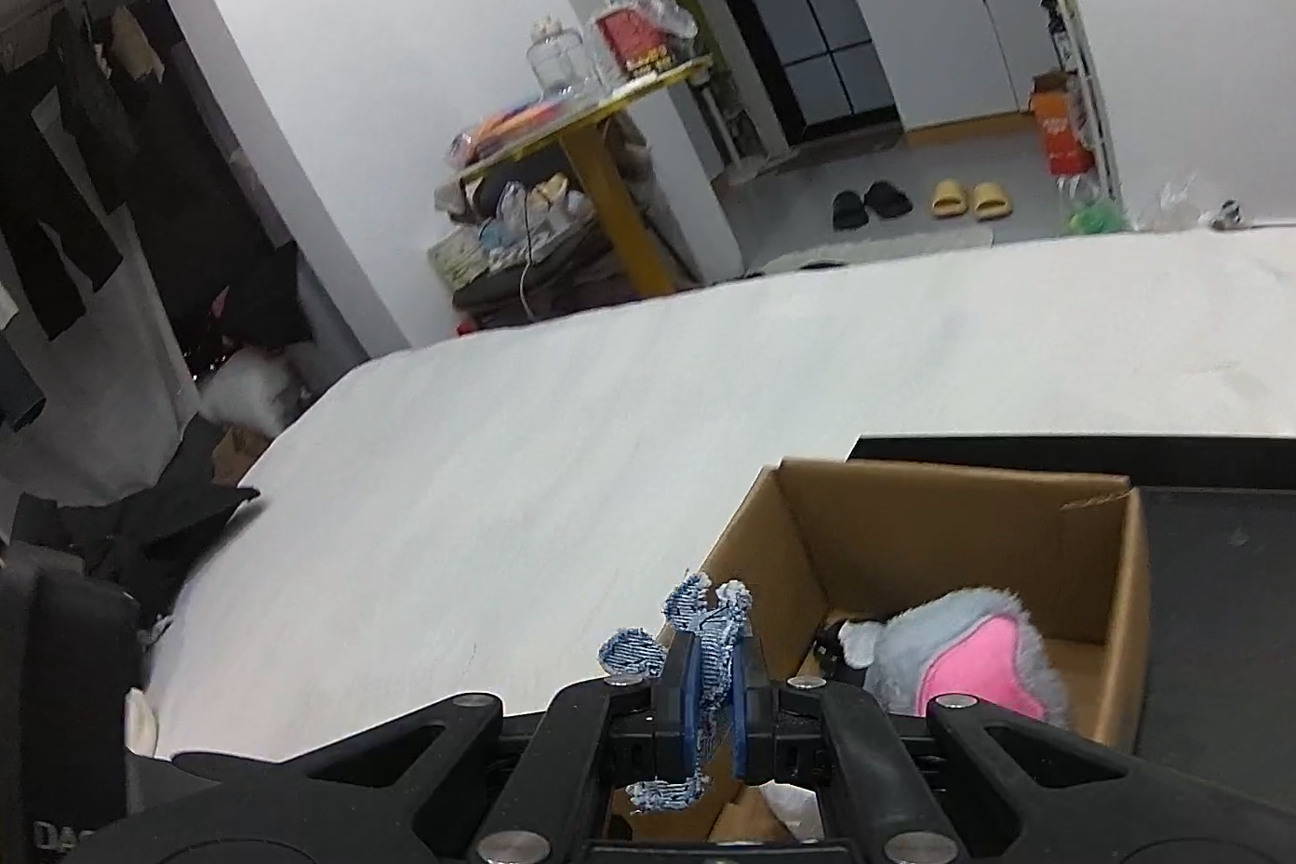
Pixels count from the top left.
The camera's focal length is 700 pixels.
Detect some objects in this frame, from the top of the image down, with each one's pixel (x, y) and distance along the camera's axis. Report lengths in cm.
1. clear glass jar: [559, 59], 107.3 cm
2. orange box: [1051, 99], 149.4 cm
3. yellow table: [614, 196], 110.8 cm
4. black slipper: [884, 198], 179.4 cm
5. yellow slipper: [950, 201], 163.1 cm
6. yellow slipper: [991, 202], 153.8 cm
7. black slipper: [849, 212], 183.8 cm
8. brown cardboard box: [240, 447], 191.0 cm
9. brown cardboard box: [812, 543], 28.6 cm
10. grey pink plush toy: [983, 644], 18.9 cm
11. brown cardboard box: [749, 818], 24.4 cm

